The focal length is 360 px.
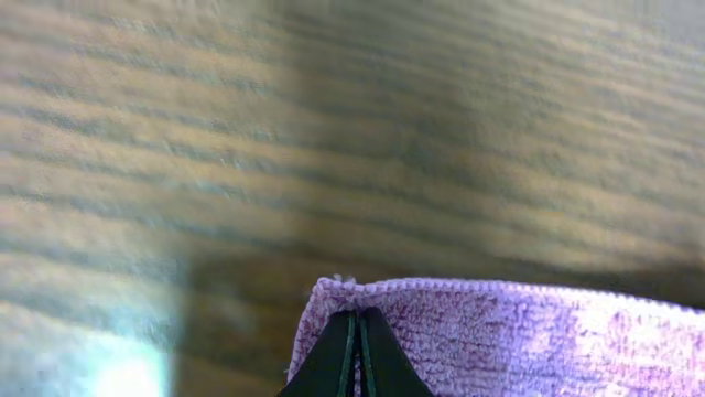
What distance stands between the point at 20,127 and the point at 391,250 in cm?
10.0

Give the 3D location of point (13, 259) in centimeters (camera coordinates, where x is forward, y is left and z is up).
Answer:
(8.4, 8.1, -1.4)

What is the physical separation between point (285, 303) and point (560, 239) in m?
0.09

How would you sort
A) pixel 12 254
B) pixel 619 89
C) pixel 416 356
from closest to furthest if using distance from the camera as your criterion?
pixel 12 254
pixel 416 356
pixel 619 89

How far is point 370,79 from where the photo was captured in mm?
109

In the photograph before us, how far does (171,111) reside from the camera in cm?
9.6

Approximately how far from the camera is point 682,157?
0.13m

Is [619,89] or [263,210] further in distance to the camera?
[619,89]

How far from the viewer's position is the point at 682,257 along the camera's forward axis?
0.12m

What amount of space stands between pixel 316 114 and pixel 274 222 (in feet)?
0.11

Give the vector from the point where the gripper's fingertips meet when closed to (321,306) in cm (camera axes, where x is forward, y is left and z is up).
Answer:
(-0.1, 0.8, 0.6)

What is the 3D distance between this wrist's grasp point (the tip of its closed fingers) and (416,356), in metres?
0.03

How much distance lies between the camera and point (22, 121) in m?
0.09

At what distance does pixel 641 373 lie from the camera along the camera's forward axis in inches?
4.56

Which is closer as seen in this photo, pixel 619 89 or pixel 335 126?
pixel 335 126

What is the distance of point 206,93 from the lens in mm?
98

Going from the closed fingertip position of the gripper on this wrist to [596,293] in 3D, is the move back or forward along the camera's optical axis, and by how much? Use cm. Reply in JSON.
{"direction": "forward", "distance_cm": 2.0}

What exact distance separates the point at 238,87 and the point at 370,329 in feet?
0.24

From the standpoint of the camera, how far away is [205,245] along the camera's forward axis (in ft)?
0.31

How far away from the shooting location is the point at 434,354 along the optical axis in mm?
108

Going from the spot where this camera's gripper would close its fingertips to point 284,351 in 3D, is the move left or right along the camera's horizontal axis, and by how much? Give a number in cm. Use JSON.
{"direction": "left", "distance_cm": 1.7}

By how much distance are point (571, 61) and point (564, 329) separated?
0.09 metres

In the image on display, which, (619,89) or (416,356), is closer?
(416,356)

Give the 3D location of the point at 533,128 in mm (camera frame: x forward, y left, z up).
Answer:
(119, -60, 24)

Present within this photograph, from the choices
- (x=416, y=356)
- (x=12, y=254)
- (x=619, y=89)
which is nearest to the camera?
(x=12, y=254)

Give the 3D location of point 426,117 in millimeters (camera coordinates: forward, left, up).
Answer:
(111, -22, 25)
